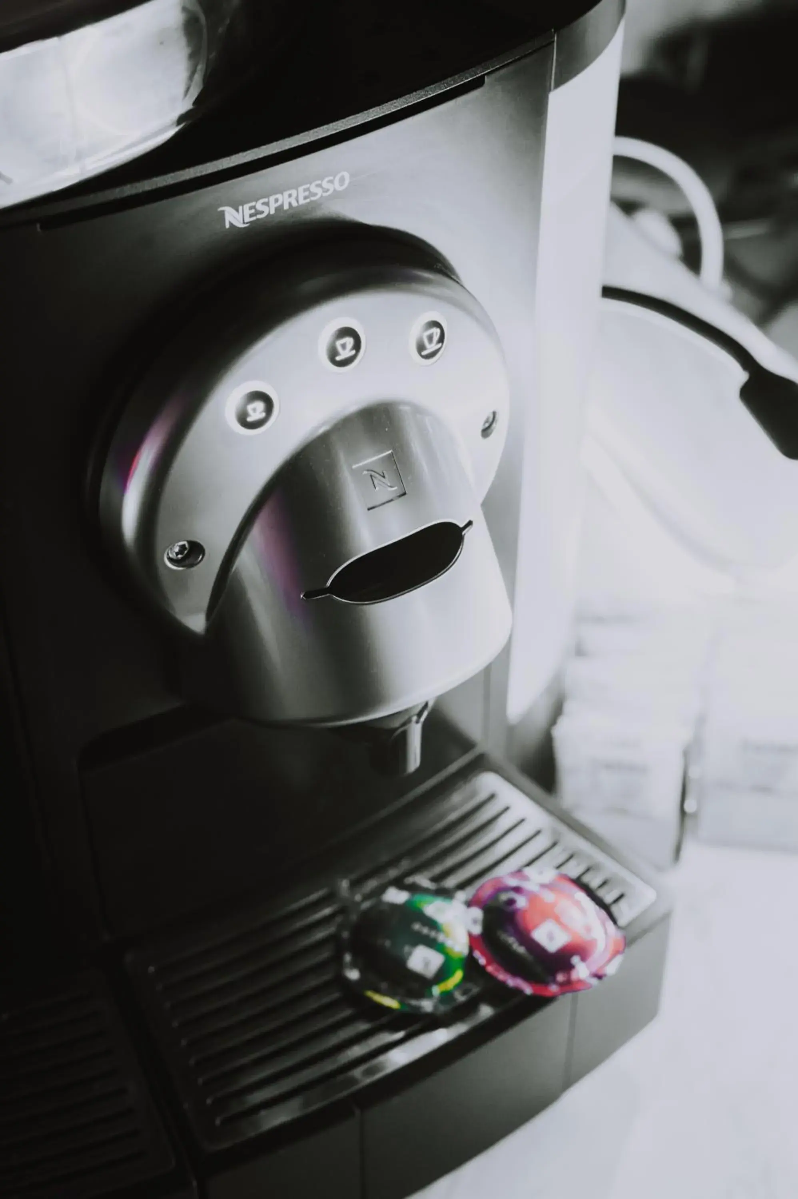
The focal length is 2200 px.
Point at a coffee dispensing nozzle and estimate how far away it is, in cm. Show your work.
Pixel: (323, 496)
Edge pixels: (316, 723), (334, 248)
Apparent size = sqrt((334 - 316)**2 + (723 - 248)**2) = 475 px
True size ~ 12.0 cm
Depth = focal length * true size / apparent size = 2200 * 12.0 / 475 = 55.6 cm
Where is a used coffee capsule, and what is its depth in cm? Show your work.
Pixel: (543, 933)
Edge pixels: (469, 907), (619, 962)
Apparent size = sqrt((619 - 469)**2 + (962 - 907)**2) = 160 px
True size ~ 4.6 cm
Depth = focal length * true size / apparent size = 2200 * 4.6 / 160 = 63.2 cm
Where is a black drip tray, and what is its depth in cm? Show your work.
Pixel: (286, 969)
Edge pixels: (170, 1073), (567, 825)
Apparent size = sqrt((567 - 170)**2 + (1073 - 825)**2) = 468 px
True size ~ 13.3 cm
Depth = focal length * true size / apparent size = 2200 * 13.3 / 468 = 62.5 cm
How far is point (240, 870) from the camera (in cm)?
65.2
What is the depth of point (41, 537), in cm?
55.9
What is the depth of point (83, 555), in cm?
56.6
